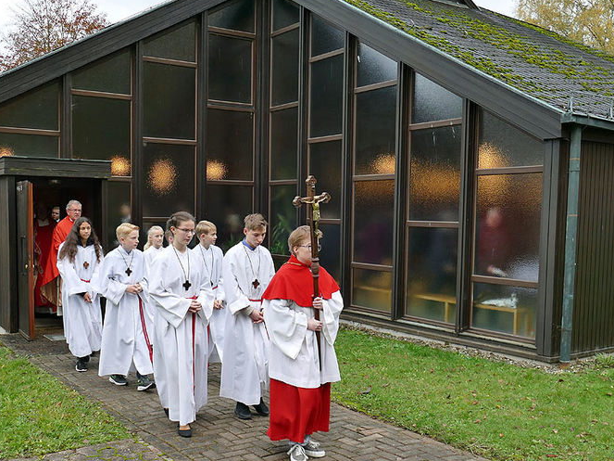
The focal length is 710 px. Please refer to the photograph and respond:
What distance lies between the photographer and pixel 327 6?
1329cm

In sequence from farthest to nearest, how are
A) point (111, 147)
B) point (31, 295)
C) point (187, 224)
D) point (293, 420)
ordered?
1. point (111, 147)
2. point (31, 295)
3. point (187, 224)
4. point (293, 420)

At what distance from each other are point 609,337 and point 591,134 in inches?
111

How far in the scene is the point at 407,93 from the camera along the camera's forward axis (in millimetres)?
11852

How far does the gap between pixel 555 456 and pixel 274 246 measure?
9.23 m

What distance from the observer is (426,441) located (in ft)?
21.3

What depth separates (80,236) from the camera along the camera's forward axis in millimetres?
9464

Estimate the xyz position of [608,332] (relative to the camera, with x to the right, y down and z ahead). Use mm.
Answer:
(4167, 1415, 9994)

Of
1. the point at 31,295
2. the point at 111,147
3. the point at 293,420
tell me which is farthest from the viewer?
the point at 111,147

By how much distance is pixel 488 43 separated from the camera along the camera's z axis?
43.0 ft

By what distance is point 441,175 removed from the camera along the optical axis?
11.2 m

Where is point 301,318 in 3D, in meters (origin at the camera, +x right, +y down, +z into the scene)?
(-0.05, 0.72, 5.78)

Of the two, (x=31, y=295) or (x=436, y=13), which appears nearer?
(x=31, y=295)

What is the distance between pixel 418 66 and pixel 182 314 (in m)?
6.57

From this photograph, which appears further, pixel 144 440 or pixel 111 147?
pixel 111 147

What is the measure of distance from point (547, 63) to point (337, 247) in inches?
195

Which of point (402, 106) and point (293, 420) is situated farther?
point (402, 106)

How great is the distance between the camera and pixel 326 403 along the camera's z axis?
5951mm

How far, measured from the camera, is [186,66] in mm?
14209

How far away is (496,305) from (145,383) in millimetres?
5115

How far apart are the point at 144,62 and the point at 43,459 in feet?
31.4

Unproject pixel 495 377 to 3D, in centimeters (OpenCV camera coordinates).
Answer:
(235, 183, 890)

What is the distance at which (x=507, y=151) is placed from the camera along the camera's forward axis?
10188 mm
